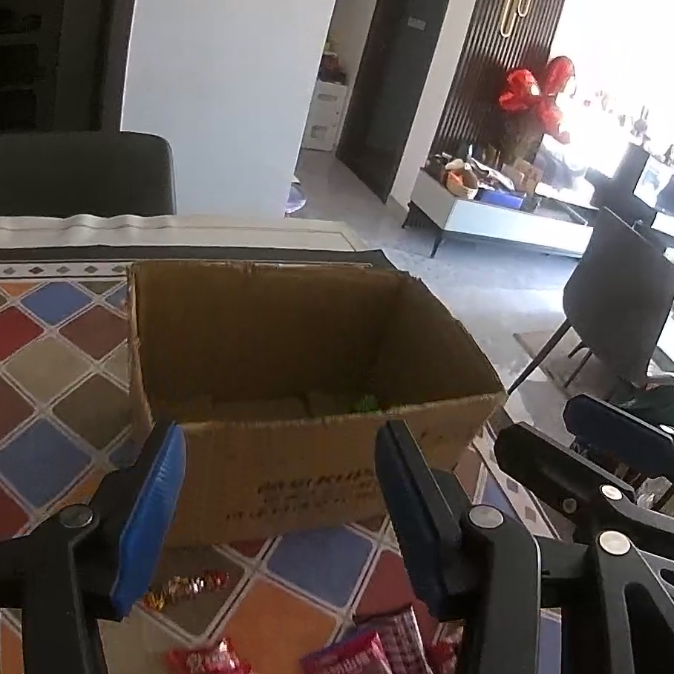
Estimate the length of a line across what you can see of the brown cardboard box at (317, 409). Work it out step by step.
Actual span ≈ 19.5 cm
Edge pixels: (315, 266), (319, 526)
Span in the image = sqrt((319 - 315)^2 + (526 - 266)^2) = 260 px
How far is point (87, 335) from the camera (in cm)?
44.8
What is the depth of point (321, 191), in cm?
291.6
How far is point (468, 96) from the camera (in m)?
2.255
